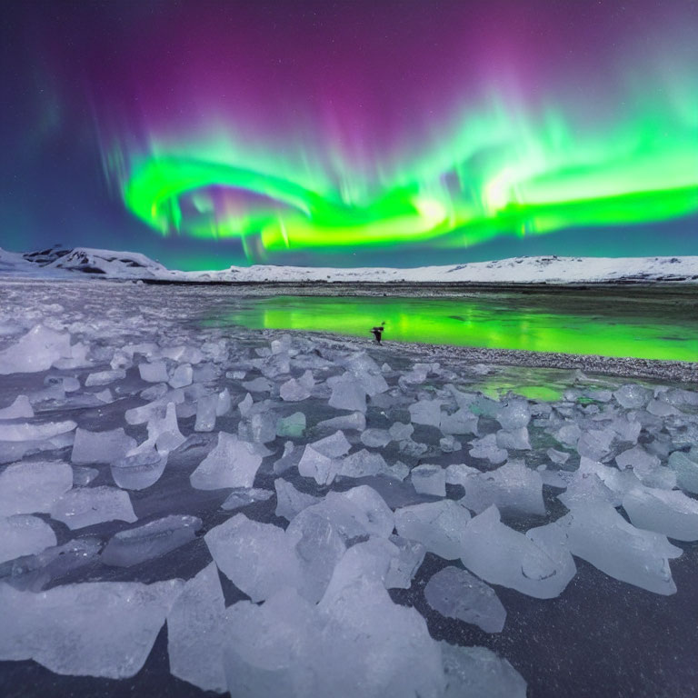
farther target (the ice chunk @ (198, 632), the spot at (533, 568)): the spot at (533, 568)
farther target (the spot at (168, 589), the spot at (588, 553)): the spot at (588, 553)
the spot at (644, 551) depth value: 1.51m
